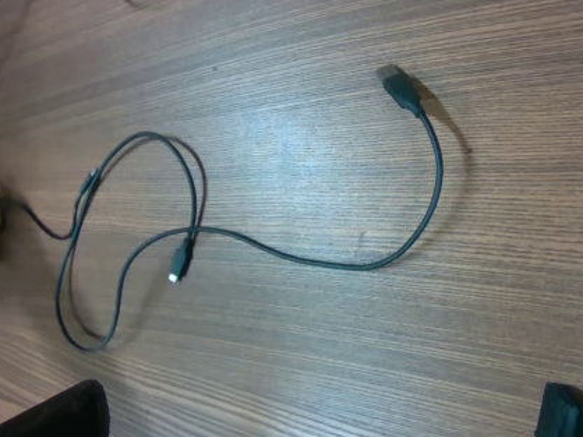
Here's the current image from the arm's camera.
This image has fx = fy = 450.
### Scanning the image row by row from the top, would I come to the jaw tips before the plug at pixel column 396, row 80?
No.

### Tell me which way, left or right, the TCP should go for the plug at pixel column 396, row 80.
From what I can see, right.

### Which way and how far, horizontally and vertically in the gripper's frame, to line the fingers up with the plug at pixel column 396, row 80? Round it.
You'd move 4cm right and 4cm up.

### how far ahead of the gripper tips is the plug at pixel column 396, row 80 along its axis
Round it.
Estimated 24cm.

